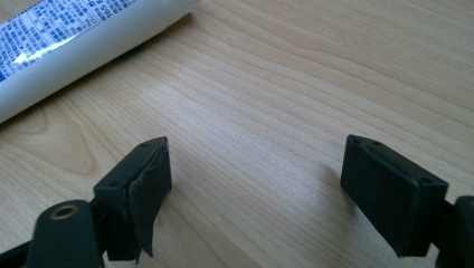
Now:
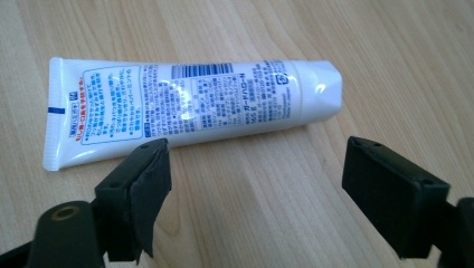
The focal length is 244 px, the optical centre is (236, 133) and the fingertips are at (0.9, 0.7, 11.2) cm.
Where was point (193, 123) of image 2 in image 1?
[44, 43]
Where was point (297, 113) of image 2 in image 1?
out of view
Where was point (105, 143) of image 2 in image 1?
out of view
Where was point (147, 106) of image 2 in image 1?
out of view
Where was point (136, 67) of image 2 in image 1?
out of view
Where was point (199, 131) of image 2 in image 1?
[58, 48]
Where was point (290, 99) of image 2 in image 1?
out of view
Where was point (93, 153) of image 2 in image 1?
out of view
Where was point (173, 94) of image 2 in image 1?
[14, 31]
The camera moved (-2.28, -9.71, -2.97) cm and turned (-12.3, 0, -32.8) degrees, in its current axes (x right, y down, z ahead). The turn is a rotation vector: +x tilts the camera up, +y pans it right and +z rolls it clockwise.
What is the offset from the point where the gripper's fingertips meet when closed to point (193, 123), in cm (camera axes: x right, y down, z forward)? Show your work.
In image 1: (44, 43)
Lens distortion: small
Corrected for the turn = (44, 43) rotated by (12.3, 0, 32.8) degrees = (121, -131)
Shift in y = -131 - 123 = -254 px
Pixels from centre = -131 - 133 = -264 px
Depth = (focal length * move down - pixels from centre * move ahead) / shift = (244 * (-9.71) - (-264) * (-2.97)) / (-254) = (-2369.24 - 784.08) / (-254) = -3153.32 / (-254) = 12.4 cm
Right of the camera = (x - centre x) * depth / focal length = (193 - 236) * 12.4 / 244 = -2.2 cm
Down from the camera = (y - centre y) * depth / focal length = (123 - 133) * 12.4 / 244 = -0.5 cm
From the fingertips = (right, down, depth) - fingertips = (-2.2, -0.5, 12.4) - (0.9, 0.7, 11.2) = (-3.1, -1.2, 1.2) cm
Between the fingers? maybe
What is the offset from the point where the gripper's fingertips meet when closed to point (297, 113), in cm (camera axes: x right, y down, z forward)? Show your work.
In image 1: out of view, so can't triangulate
Estimated depth: about 13.4 cm
Right of the camera = (x - centre x) * depth / focal length = (297 - 236) * 13.4 / 244 = 3.4 cm
Down from the camera = (y - centre y) * depth / focal length = (113 - 133) * 13.4 / 244 = -1.1 cm
From the fingertips = (right, down, depth) - fingertips = (3.4, -1.1, 13.4) - (0.9, 0.7, 11.2) = (2.5, -1.8, 2.2) cm
Between the fingers? no
